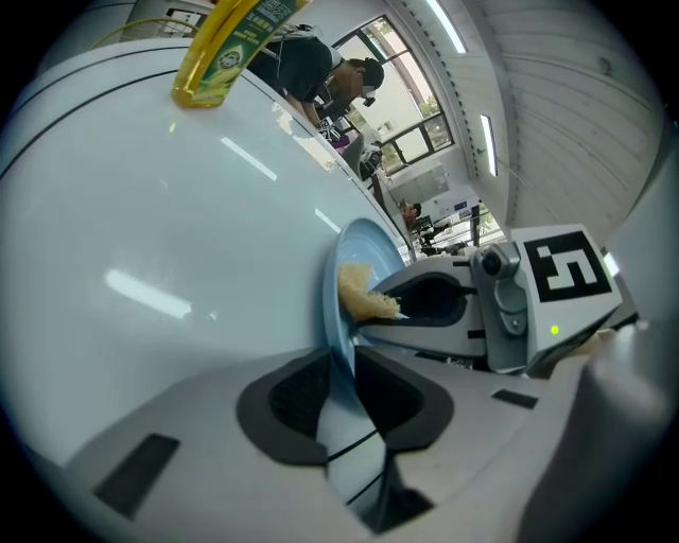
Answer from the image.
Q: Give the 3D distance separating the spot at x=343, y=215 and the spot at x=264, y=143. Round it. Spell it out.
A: Fourteen centimetres.
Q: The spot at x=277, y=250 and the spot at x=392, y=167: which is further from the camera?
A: The spot at x=392, y=167.
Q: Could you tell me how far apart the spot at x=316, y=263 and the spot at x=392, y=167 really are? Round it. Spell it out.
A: Four hundred ninety-six centimetres.
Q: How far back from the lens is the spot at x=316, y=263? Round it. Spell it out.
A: Sixteen centimetres.
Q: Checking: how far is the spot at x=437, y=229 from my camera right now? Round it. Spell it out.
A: Five hundred nine centimetres.
